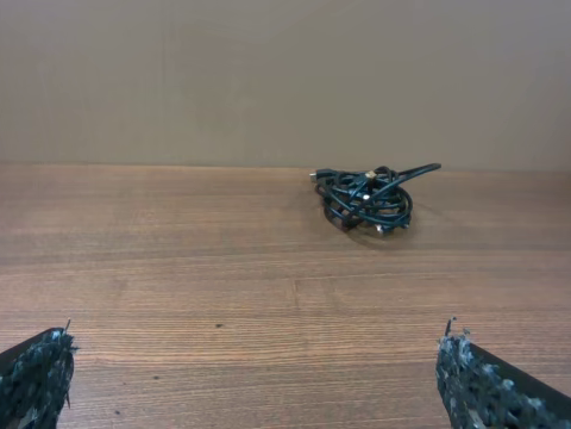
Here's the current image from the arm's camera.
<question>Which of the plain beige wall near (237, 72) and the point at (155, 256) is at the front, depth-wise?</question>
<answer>the point at (155, 256)</answer>
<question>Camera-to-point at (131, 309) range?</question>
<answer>0.33 metres</answer>
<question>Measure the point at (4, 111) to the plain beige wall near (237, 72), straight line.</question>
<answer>0.34 metres</answer>
